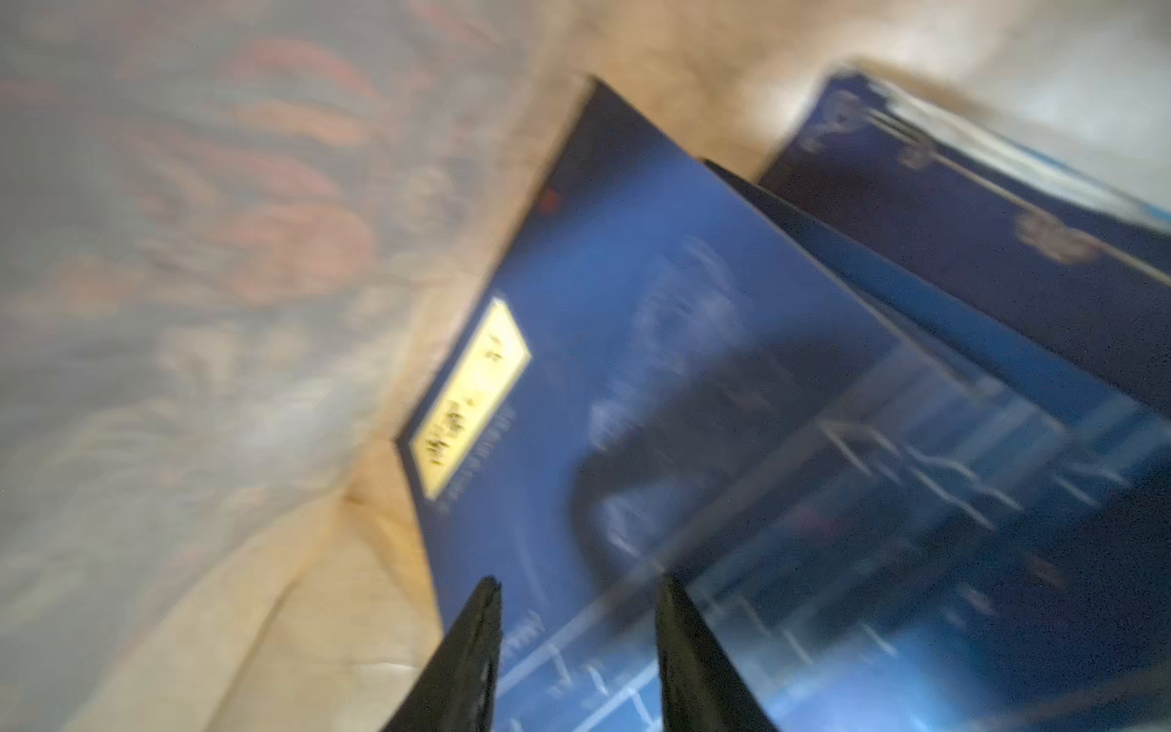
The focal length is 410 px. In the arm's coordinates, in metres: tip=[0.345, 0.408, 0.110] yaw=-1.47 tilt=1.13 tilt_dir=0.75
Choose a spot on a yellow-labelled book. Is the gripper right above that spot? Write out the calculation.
Yellow-labelled book: at (665, 356)
Where the gripper would land: (632, 591)
Gap right in the image ~ 0.018 m
Gap up in the image ~ 0.055 m
Image right, in the arm's axes = (cos(yaw), sin(yaw)) = (cos(-1.47), sin(-1.47)) = (0.101, -0.995)
Image up, in the arm's axes = (-sin(yaw), cos(yaw)) = (0.995, 0.101)
Move = gap right * image right + gap up * image up = 0.018 * (0.101, -0.995) + 0.055 * (0.995, 0.101) = (0.057, -0.012) m
New position = tip + move = (0.345, 0.408) + (0.057, -0.012) = (0.402, 0.396) m
Length of the move = sqrt(0.057**2 + (-0.012)**2) = 0.058 m
Lined up (within 0.02 m)? 0.058 >= 0.02, so no
